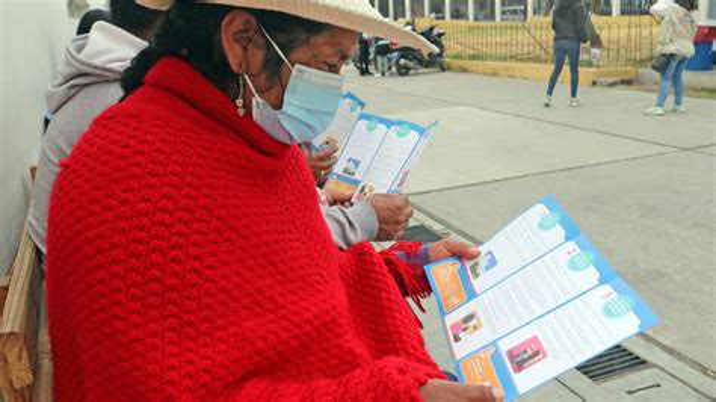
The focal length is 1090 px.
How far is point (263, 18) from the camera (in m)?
2.216
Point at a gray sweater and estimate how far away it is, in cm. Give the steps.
Location: (79, 105)
Opposite edges: (30, 235), (112, 26)
Span in the image = √((112 − 30)² + (235 − 26)²) = 225 px
Real span ≈ 62.0 cm
Distance = focal length × real span ÷ span in the image = 1090 × 62.0 ÷ 225 = 300.4 cm
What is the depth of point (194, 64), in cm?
222.6
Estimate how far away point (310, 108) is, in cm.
230.4
